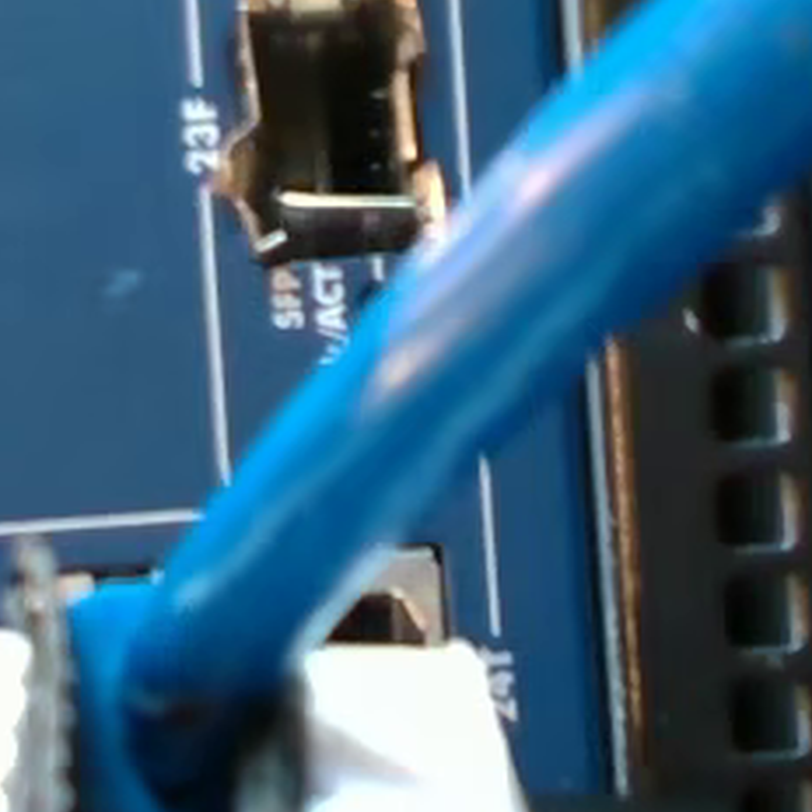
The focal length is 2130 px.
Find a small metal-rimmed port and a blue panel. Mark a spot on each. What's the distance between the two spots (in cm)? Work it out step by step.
Small metal-rimmed port: pixel (334, 110), depth ~ 13.5 cm
Blue panel: pixel (19, 225), depth ~ 13.4 cm
Difference across the image ~ 2.1 cm
Depth difference = 13.5 - 13.4 = 0.1 cm
Total distance = sqrt(difference across the image**2 + depth difference**2) = sqrt(2.1**2 + 0.1**2) = 2.1 cm
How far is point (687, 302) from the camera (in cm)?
12.3
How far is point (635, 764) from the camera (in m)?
0.125
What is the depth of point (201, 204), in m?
0.135
